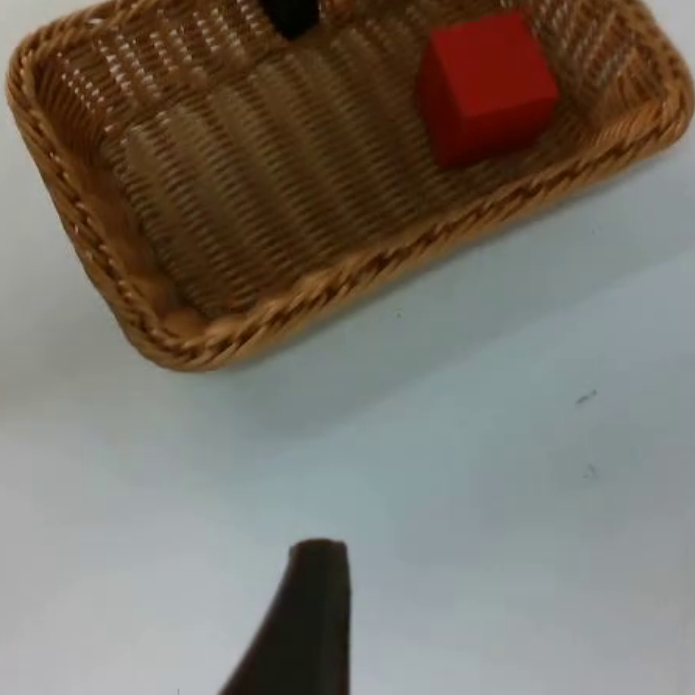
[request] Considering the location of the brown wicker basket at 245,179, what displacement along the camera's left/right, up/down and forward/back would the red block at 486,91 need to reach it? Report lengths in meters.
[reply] 0.116 metres left; 0.033 metres down; 0.047 metres forward
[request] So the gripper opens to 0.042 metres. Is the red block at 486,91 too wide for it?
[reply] yes
